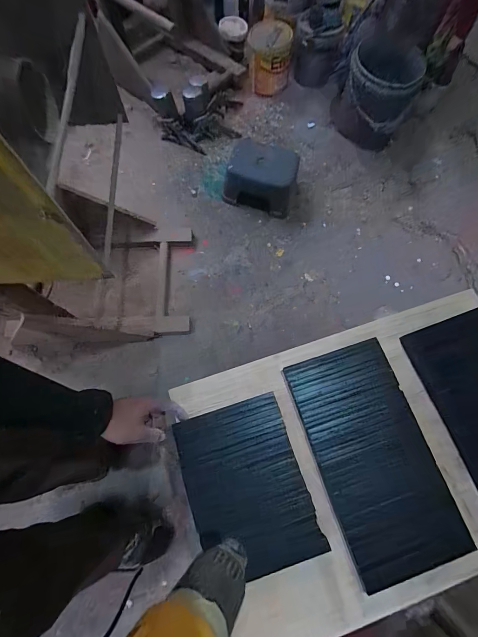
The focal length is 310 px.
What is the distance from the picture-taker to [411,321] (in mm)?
580

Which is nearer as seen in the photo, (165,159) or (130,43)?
(165,159)

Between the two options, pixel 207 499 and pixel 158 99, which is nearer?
pixel 207 499

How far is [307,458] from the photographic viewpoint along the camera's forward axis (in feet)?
1.625

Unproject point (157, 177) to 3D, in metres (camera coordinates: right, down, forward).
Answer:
(-0.342, -0.593, 1.317)

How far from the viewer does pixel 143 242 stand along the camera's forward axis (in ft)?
3.879

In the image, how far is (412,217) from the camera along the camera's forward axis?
1.260 meters

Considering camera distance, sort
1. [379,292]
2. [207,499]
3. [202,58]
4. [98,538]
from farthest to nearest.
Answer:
[202,58] > [379,292] > [98,538] > [207,499]

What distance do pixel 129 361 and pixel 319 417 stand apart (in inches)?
30.30

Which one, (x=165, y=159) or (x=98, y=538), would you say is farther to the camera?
(x=165, y=159)

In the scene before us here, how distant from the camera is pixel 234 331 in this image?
43.57 inches

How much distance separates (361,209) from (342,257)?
0.817 ft

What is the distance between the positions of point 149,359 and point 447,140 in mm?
1574

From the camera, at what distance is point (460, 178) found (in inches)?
57.07

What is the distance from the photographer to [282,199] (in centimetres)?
124.4

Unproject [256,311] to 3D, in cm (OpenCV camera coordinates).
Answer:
(6.5, -2.6, 114.0)

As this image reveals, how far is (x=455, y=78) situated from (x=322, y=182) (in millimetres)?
625

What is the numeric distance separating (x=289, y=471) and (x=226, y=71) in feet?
5.768

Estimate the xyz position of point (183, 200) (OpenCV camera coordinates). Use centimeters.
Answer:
(-22.9, -48.6, 128.9)

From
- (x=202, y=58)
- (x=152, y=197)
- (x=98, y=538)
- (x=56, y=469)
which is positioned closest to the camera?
(x=56, y=469)

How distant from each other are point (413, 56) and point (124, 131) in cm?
123.2

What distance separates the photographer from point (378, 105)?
4.218ft

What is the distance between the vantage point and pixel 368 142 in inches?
54.68
